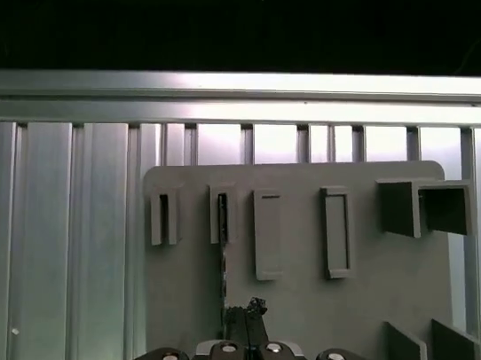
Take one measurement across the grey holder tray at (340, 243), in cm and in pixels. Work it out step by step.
True size ≈ 20.6 cm
Opposite edges: (146, 273), (448, 269)
Size in pixels = sqrt((448 - 146)^2 + (273 - 269)^2) = 302 px
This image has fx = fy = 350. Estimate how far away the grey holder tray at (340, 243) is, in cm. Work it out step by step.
Depth = focal length * true size / size in pixels = 350 * 20.6 / 302 = 23.9 cm
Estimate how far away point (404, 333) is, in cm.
21.4
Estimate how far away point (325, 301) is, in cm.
23.6
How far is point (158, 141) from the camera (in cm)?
24.6
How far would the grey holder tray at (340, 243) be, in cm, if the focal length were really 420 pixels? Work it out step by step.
Depth = focal length * true size / size in pixels = 420 * 20.6 / 302 = 28.6 cm
